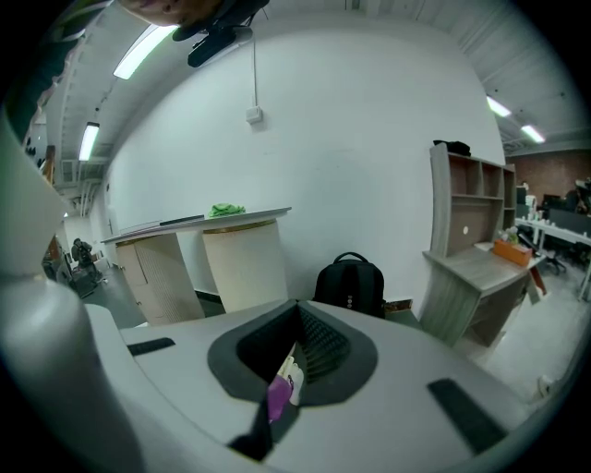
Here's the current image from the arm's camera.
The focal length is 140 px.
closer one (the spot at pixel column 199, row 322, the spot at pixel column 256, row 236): spot at pixel column 199, row 322
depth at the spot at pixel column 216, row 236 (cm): 37
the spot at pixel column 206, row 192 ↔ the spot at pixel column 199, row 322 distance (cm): 103
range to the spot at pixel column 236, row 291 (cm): 44
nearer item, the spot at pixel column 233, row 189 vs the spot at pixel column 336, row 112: spot at pixel column 336, row 112
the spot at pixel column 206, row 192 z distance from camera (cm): 85
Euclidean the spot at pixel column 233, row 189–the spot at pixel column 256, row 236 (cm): 56
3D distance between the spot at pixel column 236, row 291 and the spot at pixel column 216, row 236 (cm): 20
